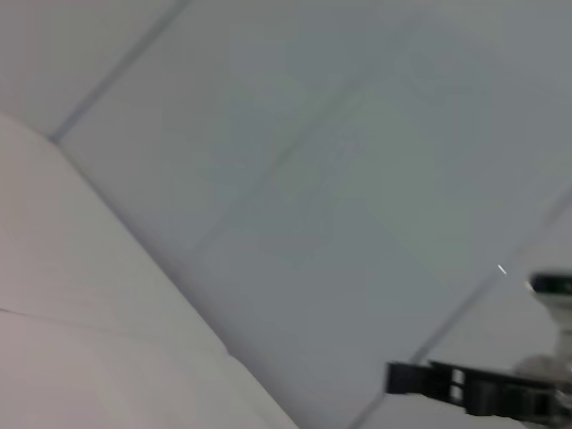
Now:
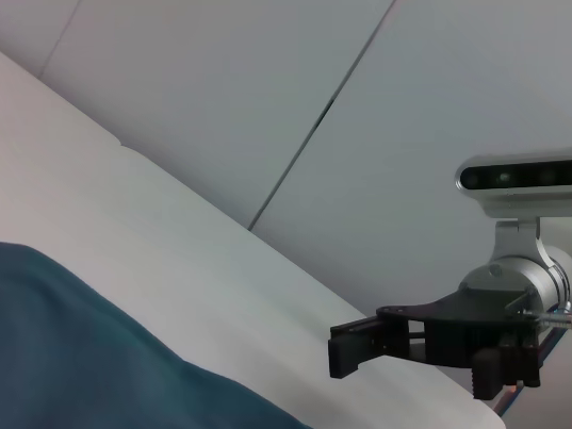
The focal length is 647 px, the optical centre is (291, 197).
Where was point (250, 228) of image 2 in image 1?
out of view
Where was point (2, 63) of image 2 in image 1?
[143, 261]
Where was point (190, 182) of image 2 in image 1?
[279, 397]
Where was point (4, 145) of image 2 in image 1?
[139, 349]
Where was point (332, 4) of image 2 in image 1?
[435, 260]
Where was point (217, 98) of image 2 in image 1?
[318, 323]
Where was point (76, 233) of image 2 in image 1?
out of view
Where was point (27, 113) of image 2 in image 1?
[157, 315]
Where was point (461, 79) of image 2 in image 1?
[551, 352]
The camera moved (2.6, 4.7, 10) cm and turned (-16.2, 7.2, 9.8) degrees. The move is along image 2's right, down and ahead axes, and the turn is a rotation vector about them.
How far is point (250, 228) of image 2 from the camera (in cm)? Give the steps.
In image 1: out of view, so can't triangulate
Depth ≈ 87.6 cm
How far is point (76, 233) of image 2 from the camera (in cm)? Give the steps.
In image 1: out of view, so can't triangulate
Depth ≈ 52.6 cm
